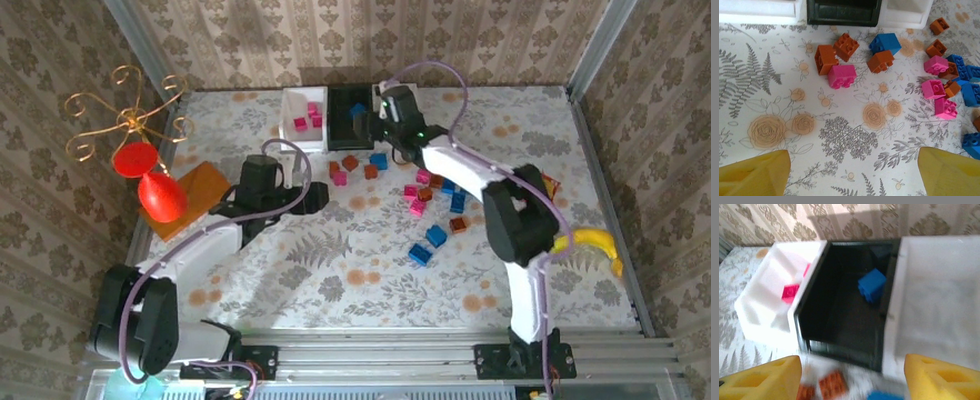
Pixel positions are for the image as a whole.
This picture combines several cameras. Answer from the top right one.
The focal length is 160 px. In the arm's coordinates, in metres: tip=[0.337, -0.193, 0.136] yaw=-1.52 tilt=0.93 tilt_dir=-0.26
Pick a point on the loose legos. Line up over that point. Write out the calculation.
Loose legos: at (841, 76)
Spot straight below the gripper: (817, 162)
Offset right in the image ≈ 0.017 m
Offset up in the image ≈ 0.105 m
Image right, in the arm's axes = (cos(yaw), sin(yaw)) = (cos(-1.52), sin(-1.52)) = (0.051, -0.999)
Image up, in the arm's axes = (-sin(yaw), cos(yaw)) = (0.999, 0.051)
Move = offset right × image right + offset up × image up = 0.017 × (0.051, -0.999) + 0.105 × (0.999, 0.051) = (0.106, -0.012) m
Goal = tip + move = (0.337, -0.193) + (0.106, -0.012) = (0.443, -0.205) m
Length of the move = √(0.106² + (-0.012)²) = 0.107 m
Lined up before the move (within 0.02 m)? 0.107 ≥ 0.02, so no
